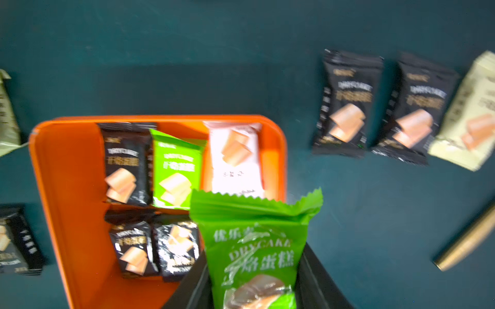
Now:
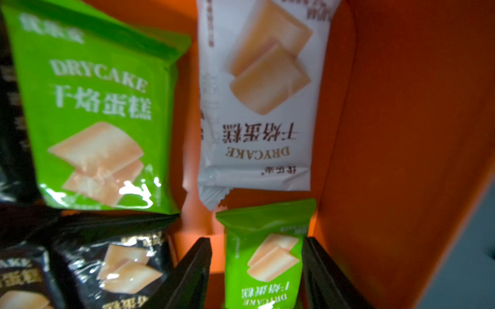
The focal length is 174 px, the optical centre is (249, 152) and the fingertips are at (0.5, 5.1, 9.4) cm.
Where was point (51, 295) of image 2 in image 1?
[147, 251]
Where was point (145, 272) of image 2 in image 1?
[187, 242]
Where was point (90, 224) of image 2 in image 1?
[166, 216]
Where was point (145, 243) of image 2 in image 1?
[187, 226]
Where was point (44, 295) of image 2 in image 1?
[145, 251]
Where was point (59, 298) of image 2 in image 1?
[150, 253]
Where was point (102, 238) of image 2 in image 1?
[170, 222]
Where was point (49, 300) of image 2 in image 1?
[146, 253]
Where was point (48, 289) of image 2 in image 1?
[147, 247]
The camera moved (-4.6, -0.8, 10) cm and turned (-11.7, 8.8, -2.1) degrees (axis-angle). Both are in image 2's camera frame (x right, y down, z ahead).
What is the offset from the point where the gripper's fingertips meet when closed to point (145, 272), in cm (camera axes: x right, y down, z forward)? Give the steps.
Same point in image 1: (187, 242)
Lens distortion: small
With the camera's turn undone = (187, 242) rotated by (11.7, -8.8, 2.1) degrees = (159, 202)
Disparity in y = 202 − 272 = -70 px
Pixels from centre = 202 − 152 = 50 px
Depth = (focal length × move down − pixels from centre × move ahead) / disparity = (174 × (-0.8) − 50 × 10) / (-70) = (-139.2 − 500) / (-70) = -639.2 / (-70) = 9.1 cm
Right of the camera ≈ -5.5 cm
Down from the camera ≈ 5.9 cm
Offset = (right, down, depth) − fingertips = (-5.5, 5.9, 9.1) − (0.5, 5.1, 9.4) = (-6.0, 0.8, -0.3) cm
Between the fingers? no
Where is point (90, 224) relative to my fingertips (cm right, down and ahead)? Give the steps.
Same point in image 1: (166, 216)
Lens distortion: small
With the camera's turn undone = (166, 216) rotated by (11.7, -8.8, 2.1) degrees = (134, 178)
Disparity in y = 178 − 224 = -46 px
Pixels from centre = 178 − 152 = 26 px
Depth = (focal length × move down − pixels from centre × move ahead) / disparity = (174 × (-0.8) − 26 × 10) / (-46) = (-139.2 − 260) / (-46) = -399.2 / (-46) = 8.7 cm
Right of the camera ≈ -8.0 cm
Down from the camera ≈ 3.4 cm
Offset = (right, down, depth) − fingertips = (-8.0, 3.4, 8.7) − (0.5, 5.1, 9.4) = (-8.5, -1.7, -0.7) cm
Between the fingers? no
